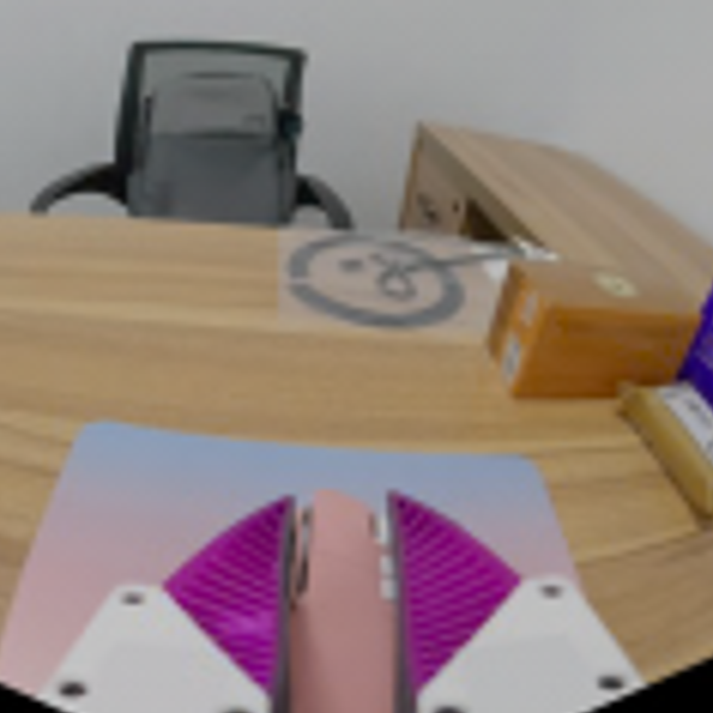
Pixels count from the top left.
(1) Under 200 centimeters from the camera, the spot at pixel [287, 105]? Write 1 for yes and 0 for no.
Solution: 1
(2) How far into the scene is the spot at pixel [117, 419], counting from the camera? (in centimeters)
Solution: approx. 28.0 centimeters
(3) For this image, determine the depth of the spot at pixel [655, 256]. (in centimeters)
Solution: approx. 66.3 centimeters
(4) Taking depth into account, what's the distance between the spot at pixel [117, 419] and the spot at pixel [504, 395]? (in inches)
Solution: approx. 9.8 inches
